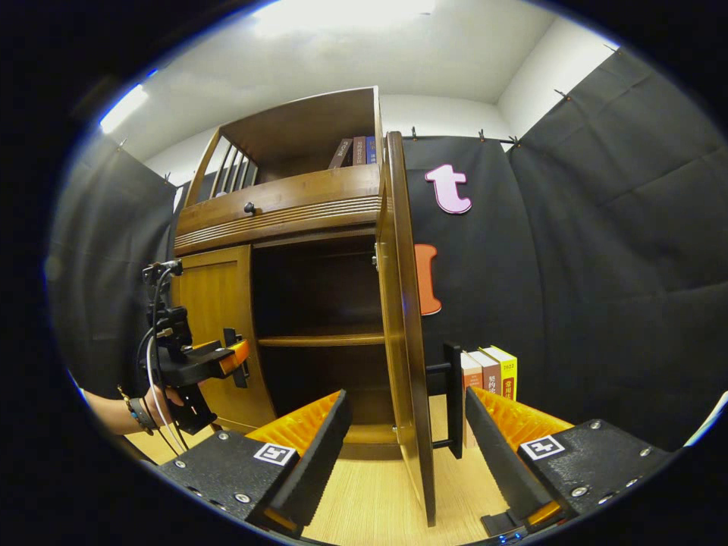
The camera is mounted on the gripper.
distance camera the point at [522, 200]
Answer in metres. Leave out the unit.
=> 0.889
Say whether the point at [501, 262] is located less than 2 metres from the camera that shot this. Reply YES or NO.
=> YES.
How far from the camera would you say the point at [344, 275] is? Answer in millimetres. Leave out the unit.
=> 776
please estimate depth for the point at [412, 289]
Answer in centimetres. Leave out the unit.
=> 13.8
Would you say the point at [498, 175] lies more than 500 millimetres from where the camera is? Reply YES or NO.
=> YES.
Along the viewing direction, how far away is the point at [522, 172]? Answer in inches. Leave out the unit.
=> 36.3
